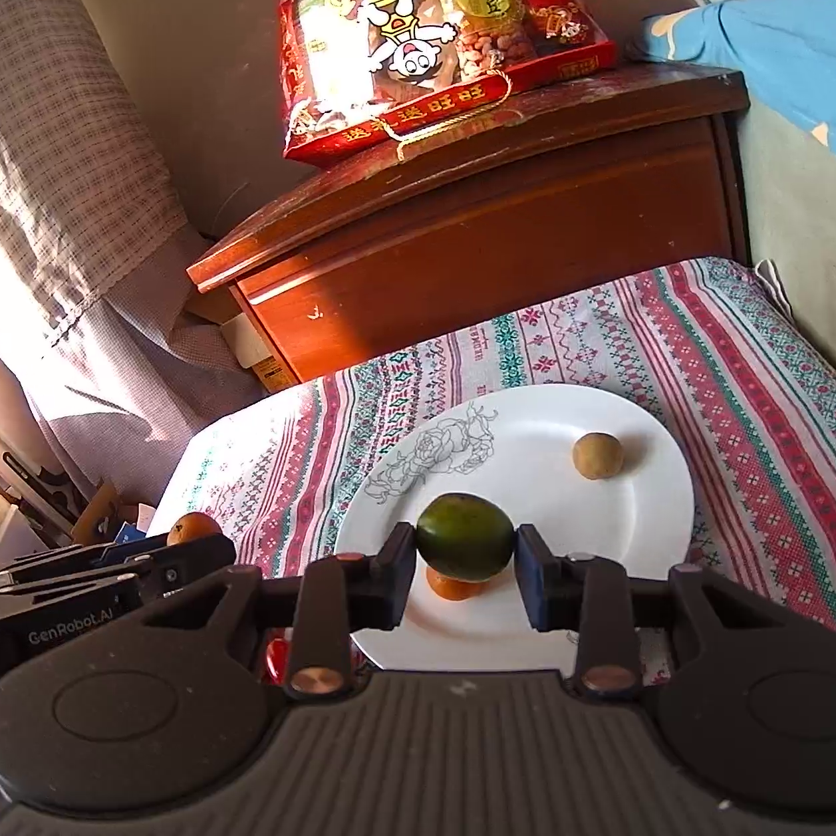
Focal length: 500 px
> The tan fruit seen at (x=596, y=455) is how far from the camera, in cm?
25 cm
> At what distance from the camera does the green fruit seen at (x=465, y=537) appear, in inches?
5 in
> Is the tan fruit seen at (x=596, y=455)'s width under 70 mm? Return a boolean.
true
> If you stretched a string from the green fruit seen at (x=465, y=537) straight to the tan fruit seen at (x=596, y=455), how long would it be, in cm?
13 cm
